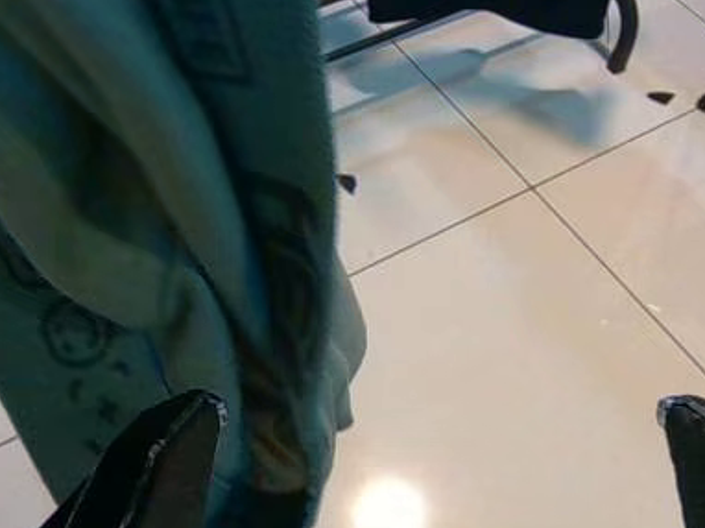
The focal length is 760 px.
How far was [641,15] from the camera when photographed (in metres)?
1.311

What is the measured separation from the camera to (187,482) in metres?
0.093

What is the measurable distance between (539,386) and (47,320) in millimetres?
806

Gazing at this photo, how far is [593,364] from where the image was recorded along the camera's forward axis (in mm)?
907

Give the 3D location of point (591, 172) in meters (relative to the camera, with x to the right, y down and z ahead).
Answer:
(0.354, -0.135, 1.091)

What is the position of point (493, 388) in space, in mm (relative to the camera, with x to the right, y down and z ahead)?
(171, 150, 883)

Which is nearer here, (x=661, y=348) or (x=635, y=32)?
(x=661, y=348)

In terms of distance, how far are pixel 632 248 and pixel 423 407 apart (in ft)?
1.274

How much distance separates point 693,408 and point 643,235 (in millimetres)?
999

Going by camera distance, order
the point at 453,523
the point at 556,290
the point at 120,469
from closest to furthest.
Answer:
the point at 120,469
the point at 453,523
the point at 556,290

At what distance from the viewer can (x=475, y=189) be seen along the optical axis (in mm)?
1061

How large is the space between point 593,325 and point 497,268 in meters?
0.145

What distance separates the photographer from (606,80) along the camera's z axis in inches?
47.52

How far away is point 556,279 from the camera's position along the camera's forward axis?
97.9 centimetres

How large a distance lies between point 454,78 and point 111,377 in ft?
3.637

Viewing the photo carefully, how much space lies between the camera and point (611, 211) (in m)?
1.051

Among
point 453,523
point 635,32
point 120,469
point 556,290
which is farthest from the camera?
point 635,32

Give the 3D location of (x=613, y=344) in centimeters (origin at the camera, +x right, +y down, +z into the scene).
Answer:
(33.3, 10.2, 92.5)

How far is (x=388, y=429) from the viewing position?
85.2 centimetres

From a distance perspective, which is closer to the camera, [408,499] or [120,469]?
[120,469]

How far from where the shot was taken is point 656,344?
36.50 inches

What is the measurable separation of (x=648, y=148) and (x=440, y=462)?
0.612 meters

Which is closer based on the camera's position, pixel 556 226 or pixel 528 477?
pixel 528 477
